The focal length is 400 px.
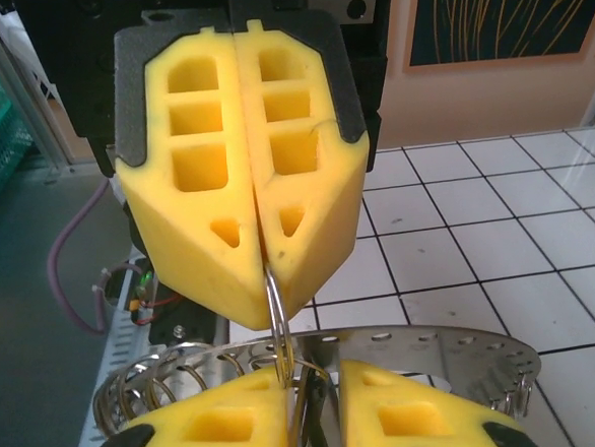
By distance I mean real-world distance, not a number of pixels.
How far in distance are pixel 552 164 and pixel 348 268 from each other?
40.7cm

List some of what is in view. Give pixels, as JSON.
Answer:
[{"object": "thin wire keyring", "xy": [277, 322]}, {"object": "curved perforated metal strip", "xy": [440, 350]}, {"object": "wire coil", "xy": [166, 378]}]

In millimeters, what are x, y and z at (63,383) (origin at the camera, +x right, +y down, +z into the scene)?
(-240, 164, 409)

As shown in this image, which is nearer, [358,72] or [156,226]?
[156,226]

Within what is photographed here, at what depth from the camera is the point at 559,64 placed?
710mm

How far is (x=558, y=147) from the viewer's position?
2.208 feet

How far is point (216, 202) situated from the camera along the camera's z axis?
2.93 inches

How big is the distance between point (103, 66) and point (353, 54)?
0.077 meters

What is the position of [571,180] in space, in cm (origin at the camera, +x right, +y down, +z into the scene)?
(42.3, -6.7, 60.6)

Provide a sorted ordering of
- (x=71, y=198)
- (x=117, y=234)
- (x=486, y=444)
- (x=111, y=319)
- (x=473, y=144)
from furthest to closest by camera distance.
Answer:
(x=473, y=144) → (x=71, y=198) → (x=117, y=234) → (x=111, y=319) → (x=486, y=444)

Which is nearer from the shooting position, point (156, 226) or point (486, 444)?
point (486, 444)

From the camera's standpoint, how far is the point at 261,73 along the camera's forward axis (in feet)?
0.307

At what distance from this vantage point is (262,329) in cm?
7.7

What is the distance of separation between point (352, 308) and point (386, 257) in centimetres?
9.2

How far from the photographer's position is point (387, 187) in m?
0.620

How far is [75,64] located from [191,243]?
0.239 ft

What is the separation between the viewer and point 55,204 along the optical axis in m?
0.630

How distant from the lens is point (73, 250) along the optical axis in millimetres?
552
